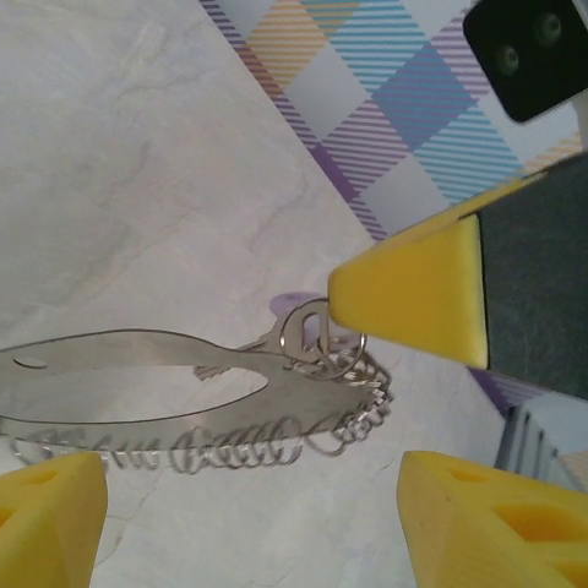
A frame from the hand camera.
With respect to the fingers, the silver key at [283, 339] is located on the right.
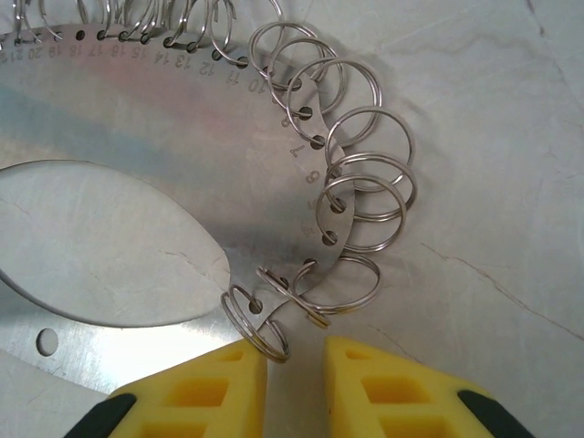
With respect to the fingers, the numbered metal plate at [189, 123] is located on the left.
